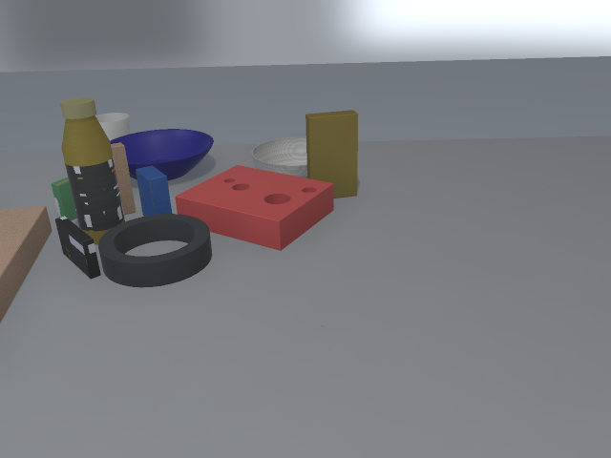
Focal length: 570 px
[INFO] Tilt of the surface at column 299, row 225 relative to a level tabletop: 90°
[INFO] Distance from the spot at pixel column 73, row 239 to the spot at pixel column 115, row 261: 2.0 inches
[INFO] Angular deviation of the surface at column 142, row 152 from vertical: 48°
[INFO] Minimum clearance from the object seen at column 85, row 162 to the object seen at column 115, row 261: 0.6 inches
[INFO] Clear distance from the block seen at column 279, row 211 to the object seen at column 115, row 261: 0.7 inches
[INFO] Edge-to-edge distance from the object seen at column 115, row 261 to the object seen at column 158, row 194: 0.7 inches
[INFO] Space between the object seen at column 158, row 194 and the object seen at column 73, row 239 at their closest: 3.3 inches
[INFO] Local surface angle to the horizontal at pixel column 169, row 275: 90°
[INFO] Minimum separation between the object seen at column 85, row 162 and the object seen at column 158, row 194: 1.0 inches
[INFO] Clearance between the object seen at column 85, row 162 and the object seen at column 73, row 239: 0.7 inches
